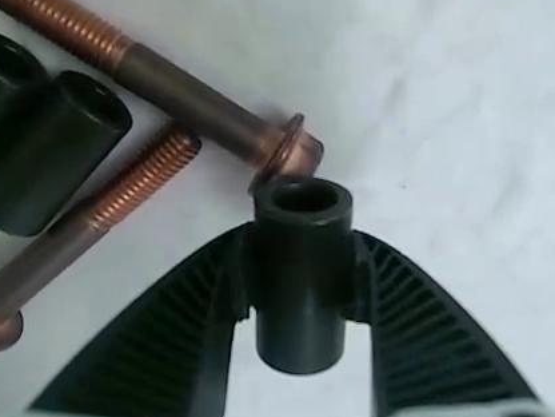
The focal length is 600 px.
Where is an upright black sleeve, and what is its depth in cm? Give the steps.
Pixel: (303, 281)
Opposite edges: (292, 373), (311, 178)
Apparent size = √((311 - 292)² + (373 - 178)²) = 196 px
Real size ≈ 4.0 cm
Distance = focal length × real size / apparent size = 600 × 4.0 / 196 = 12.2 cm
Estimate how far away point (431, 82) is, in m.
0.134
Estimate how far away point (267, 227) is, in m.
0.114
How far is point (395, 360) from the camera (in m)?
0.090
